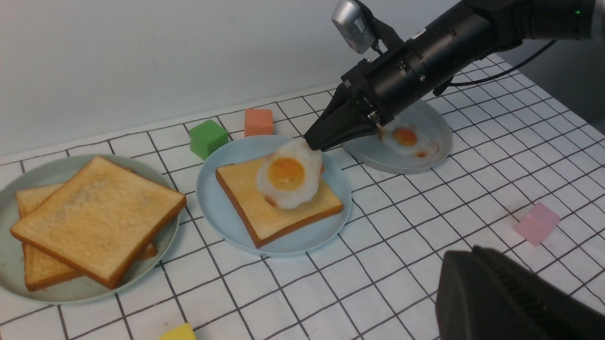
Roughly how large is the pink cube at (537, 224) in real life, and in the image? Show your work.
True size ≈ 5.2 cm
Opposite edges: (525, 238), (550, 210)
Apparent size = √((550 − 525)² + (238 − 210)²) = 38 px
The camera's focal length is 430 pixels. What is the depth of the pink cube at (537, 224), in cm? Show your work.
Distance from the camera = focal length × true size ÷ apparent size = 430 × 5.2 ÷ 38 = 58.8 cm
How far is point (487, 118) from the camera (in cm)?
79.7
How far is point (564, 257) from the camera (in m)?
0.571
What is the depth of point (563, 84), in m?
1.135
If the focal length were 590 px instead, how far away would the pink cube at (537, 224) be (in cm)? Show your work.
Distance from the camera = focal length × true size ÷ apparent size = 590 × 5.2 ÷ 38 = 80.7 cm
